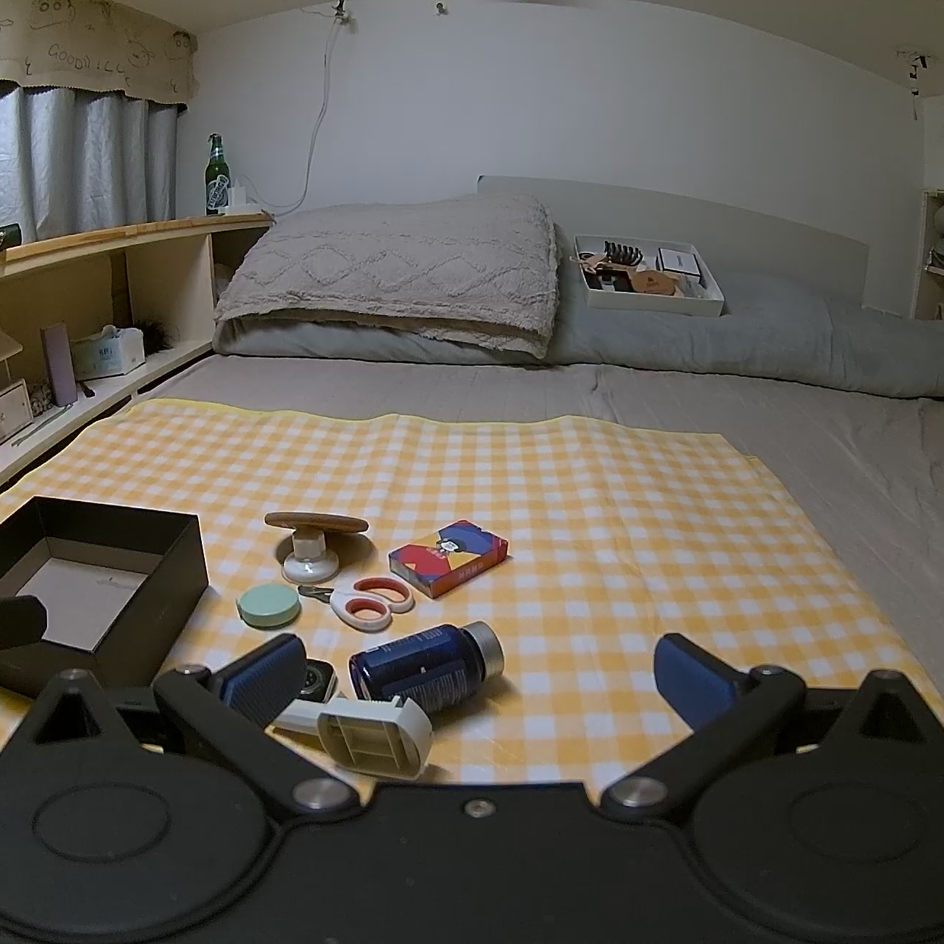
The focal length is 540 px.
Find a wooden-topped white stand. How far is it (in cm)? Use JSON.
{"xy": [311, 542], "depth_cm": 45.8}
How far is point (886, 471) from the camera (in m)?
0.701
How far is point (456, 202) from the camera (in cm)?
108.6
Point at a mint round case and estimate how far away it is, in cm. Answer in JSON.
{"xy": [267, 605], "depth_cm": 40.6}
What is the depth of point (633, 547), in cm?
51.4
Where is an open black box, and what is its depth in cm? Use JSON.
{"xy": [175, 582], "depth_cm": 37.3}
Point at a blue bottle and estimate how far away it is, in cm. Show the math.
Position in the image: (425, 666)
Endpoints: (416, 633), (442, 712)
Apparent size = √((442 - 416)² + (712 - 633)²) = 83 px
True size ≈ 5.3 cm
Distance from the camera = focal length · true size / apparent size = 540 · 5.3 / 83 = 34.5 cm
